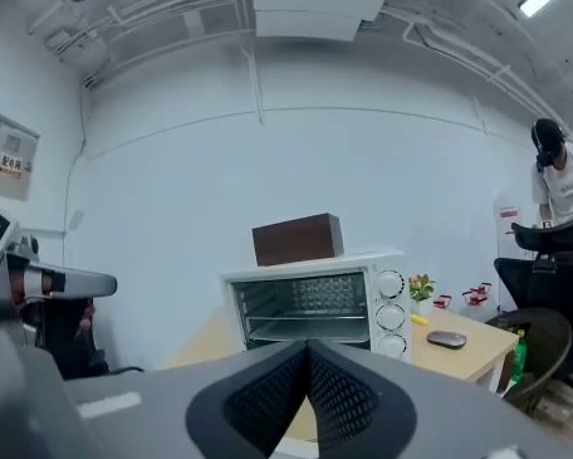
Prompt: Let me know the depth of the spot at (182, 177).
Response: approx. 133 cm

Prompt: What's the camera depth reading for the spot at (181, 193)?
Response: approx. 132 cm

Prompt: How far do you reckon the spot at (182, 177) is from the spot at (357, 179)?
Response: approx. 128 cm

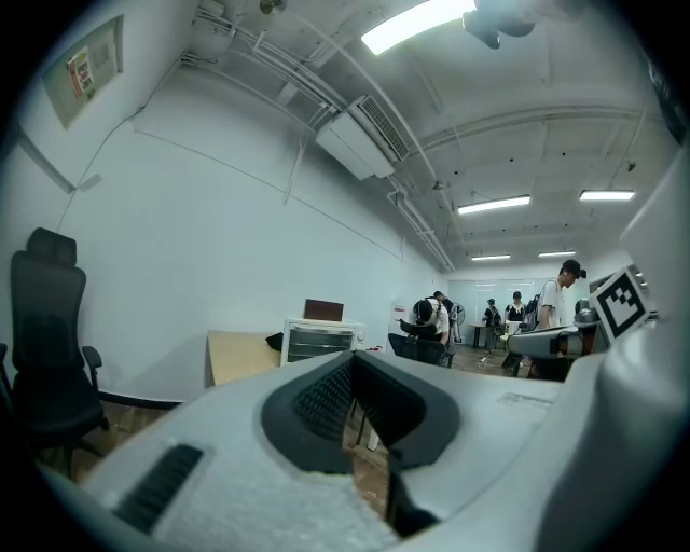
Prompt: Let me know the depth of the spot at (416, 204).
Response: approx. 289 cm

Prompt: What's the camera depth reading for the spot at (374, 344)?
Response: approx. 255 cm

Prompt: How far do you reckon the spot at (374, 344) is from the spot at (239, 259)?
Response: approx. 229 cm

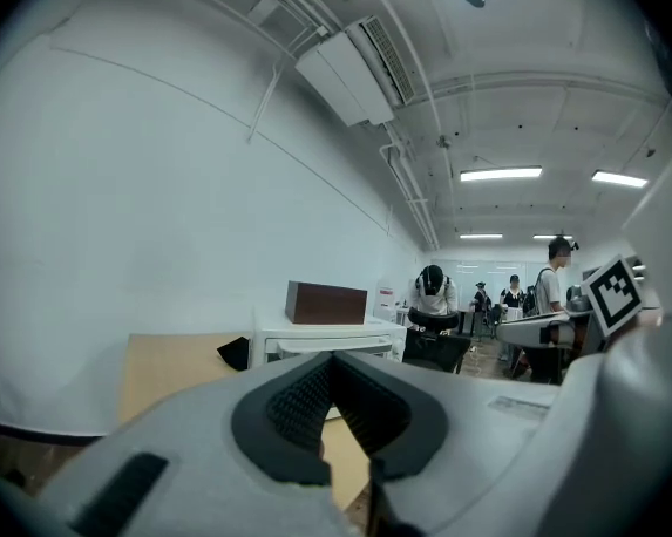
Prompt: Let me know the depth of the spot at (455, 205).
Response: approx. 421 cm

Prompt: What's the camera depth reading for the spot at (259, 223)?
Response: approx. 114 cm

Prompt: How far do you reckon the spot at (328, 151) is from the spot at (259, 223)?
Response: approx. 119 cm

